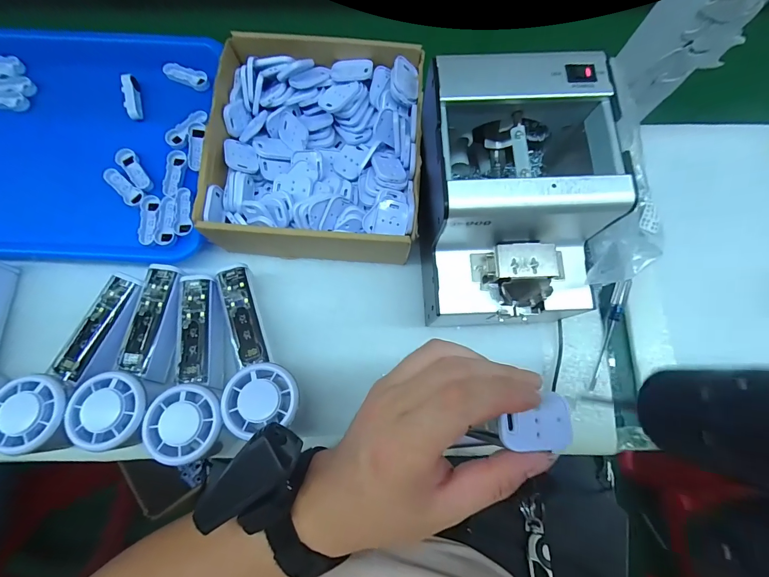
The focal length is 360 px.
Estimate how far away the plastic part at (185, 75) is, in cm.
41.0
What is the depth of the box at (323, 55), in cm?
35.1
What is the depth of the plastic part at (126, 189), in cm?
37.0
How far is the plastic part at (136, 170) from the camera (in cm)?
37.3
